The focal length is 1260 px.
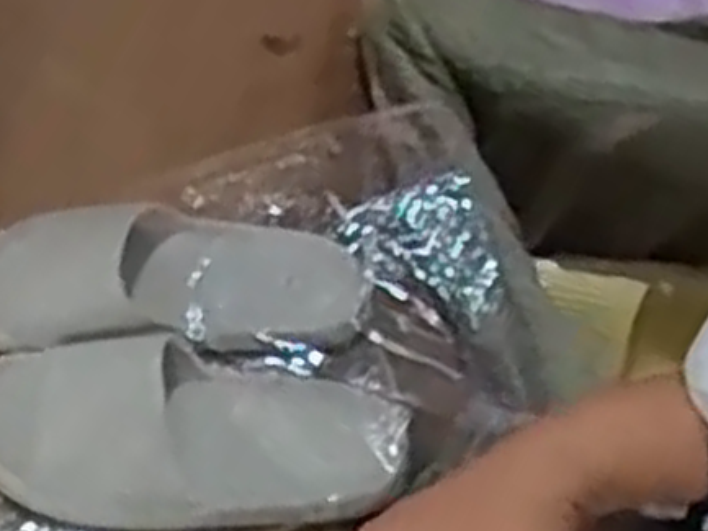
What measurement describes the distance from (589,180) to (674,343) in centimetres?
14.4

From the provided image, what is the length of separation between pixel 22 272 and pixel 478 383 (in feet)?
0.92

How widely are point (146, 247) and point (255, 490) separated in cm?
16.5

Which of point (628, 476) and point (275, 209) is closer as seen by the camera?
point (628, 476)

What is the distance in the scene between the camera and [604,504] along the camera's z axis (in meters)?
0.48

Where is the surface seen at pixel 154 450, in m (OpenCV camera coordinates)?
(-0.112, 0.104, 0.702)

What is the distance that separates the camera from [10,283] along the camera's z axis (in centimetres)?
75.0

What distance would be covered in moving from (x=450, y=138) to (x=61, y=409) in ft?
0.96

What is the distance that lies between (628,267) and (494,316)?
0.759ft

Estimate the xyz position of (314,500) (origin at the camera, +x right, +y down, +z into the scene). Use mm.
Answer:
(-22, 133, 717)

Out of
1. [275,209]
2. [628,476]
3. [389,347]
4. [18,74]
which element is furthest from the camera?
[18,74]

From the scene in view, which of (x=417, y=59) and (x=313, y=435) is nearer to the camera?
(x=313, y=435)

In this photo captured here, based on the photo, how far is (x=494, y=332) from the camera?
0.70 m

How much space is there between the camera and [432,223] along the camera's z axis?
0.71 metres

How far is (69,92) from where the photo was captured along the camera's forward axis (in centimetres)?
90.1

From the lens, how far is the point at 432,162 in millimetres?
794

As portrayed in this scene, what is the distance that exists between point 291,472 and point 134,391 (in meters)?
0.10

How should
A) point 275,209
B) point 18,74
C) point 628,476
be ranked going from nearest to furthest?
point 628,476 → point 275,209 → point 18,74

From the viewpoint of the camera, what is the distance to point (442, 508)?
0.47 m

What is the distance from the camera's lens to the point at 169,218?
2.648 feet

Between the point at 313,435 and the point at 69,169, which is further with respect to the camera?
the point at 69,169

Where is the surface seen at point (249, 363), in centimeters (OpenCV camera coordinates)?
(-6.1, 5.7, 73.6)

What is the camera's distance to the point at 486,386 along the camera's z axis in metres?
0.69
